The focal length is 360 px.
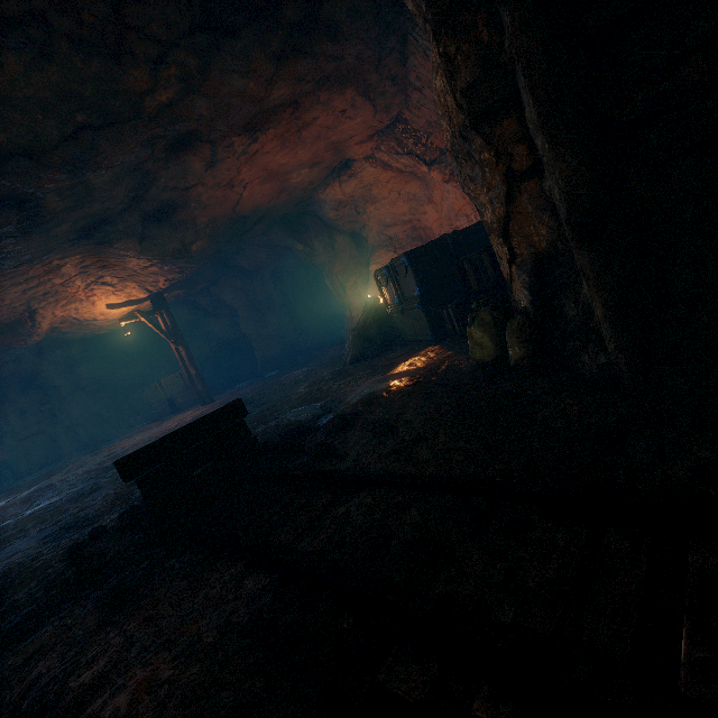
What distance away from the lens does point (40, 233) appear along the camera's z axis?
22.3ft

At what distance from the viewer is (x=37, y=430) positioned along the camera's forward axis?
55.0ft

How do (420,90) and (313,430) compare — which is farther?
(420,90)

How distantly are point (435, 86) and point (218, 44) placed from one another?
3.00 meters

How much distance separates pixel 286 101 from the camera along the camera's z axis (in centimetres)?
619

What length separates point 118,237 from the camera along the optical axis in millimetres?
8586

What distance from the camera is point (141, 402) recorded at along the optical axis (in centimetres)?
1934

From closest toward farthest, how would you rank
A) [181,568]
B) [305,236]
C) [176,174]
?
[181,568]
[176,174]
[305,236]

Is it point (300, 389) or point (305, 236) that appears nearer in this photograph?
point (300, 389)

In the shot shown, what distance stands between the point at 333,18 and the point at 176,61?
2230mm

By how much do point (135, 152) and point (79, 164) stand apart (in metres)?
0.81

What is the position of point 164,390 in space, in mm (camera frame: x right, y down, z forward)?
(-9107, 1496, 16797)

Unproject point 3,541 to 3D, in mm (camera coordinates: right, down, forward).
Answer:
(-5393, 2769, 5453)

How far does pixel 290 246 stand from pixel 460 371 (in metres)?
11.2

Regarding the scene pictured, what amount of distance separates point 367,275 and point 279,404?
24.5ft

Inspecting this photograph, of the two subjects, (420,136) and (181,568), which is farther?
(420,136)

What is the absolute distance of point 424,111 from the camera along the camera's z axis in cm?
779

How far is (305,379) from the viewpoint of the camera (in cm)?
979

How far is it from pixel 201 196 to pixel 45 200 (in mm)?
2908

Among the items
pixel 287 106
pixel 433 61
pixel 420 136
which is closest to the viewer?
pixel 433 61

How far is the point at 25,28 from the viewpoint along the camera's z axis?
11.5ft

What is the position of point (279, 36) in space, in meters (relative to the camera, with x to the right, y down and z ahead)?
(-1.06, -4.31, 4.79)

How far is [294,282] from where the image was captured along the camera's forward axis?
19656mm
